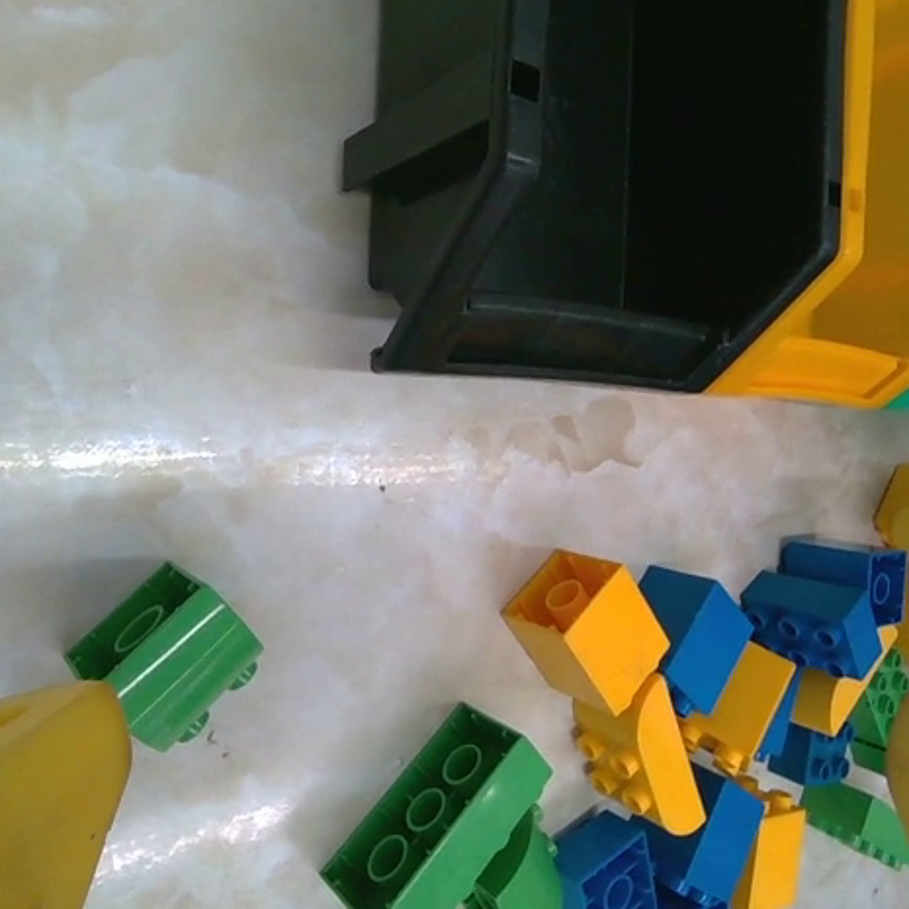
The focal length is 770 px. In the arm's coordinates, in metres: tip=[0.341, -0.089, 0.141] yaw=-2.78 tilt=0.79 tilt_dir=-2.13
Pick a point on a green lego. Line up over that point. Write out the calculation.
Green lego: at (173, 646)
Spot straight below the gripper: (227, 593)
Gap right in the picture ~ -0.012 m
Gap up in the picture ~ -0.009 m
Picture right, in the arm's axes = (cos(yaw), sin(yaw)) = (cos(-2.78), sin(-2.78)) = (-0.935, -0.354)
Picture up, in the arm's axes = (-sin(yaw), cos(yaw)) = (0.354, -0.935)
Move = gap right * picture right + gap up * picture up = -0.012 * (-0.935, -0.354) + (-0.009) * (0.354, -0.935) = (0.008, 0.013) m
Goal = tip + move = (0.341, -0.089) + (0.008, 0.013) = (0.349, -0.076) m
Length of the move = sqrt(0.008**2 + 0.013**2) = 0.015 m
Lined up before the move (within 0.02 m)? 0.015 < 0.02, so yes
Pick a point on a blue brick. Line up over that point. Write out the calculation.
Blue brick: at (698, 614)
Spot straight below the gripper: (227, 593)
Gap right in the picture ~ 0.159 m
Gap up in the picture ~ -0.026 m
Picture right, in the arm's axes = (cos(yaw), sin(yaw)) = (cos(-2.78), sin(-2.78)) = (-0.935, -0.354)
Picture up, in the arm's axes = (-sin(yaw), cos(yaw)) = (0.354, -0.935)
Move = gap right * picture right + gap up * picture up = 0.159 * (-0.935, -0.354) + (-0.026) * (0.354, -0.935) = (-0.158, -0.032) m
Goal = tip + move = (0.341, -0.089) + (-0.158, -0.032) = (0.183, -0.121) m
Length of the move = sqrt((-0.158)**2 + (-0.032)**2) = 0.161 m
Lined up before the move (within 0.02 m)? 0.161 >= 0.02, so no
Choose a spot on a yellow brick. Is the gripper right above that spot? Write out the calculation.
Yellow brick: at (581, 616)
Spot straight below the gripper: (227, 593)
Gap right in the picture ~ 0.104 m
Gap up in the picture ~ -0.019 m
Picture right, in the arm's axes = (cos(yaw), sin(yaw)) = (cos(-2.78), sin(-2.78)) = (-0.935, -0.354)
Picture up, in the arm's axes = (-sin(yaw), cos(yaw)) = (0.354, -0.935)
Move = gap right * picture right + gap up * picture up = 0.104 * (-0.935, -0.354) + (-0.019) * (0.354, -0.935) = (-0.104, -0.019) m
Goal = tip + move = (0.341, -0.089) + (-0.104, -0.019) = (0.237, -0.108) m
Length of the move = sqrt((-0.104)**2 + (-0.019)**2) = 0.106 m
Lined up (within 0.02 m)? 0.106 >= 0.02, so no
